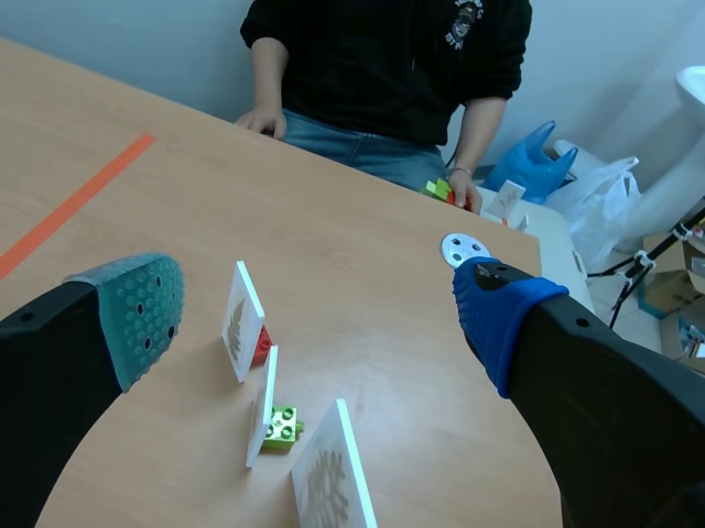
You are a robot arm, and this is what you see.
From where the picture was taken, the spot at pixel [307, 424] is about 40.5 centimeters away.
The depth of the spot at pixel [197, 398] is 39.1 centimeters.
How much farther the spot at pixel [127, 47] is than the spot at pixel [237, 360] from the camera: 66.1 centimeters.
Given the spot at pixel [231, 404] and the spot at pixel [598, 155], the farther one from the lens is the spot at pixel [598, 155].
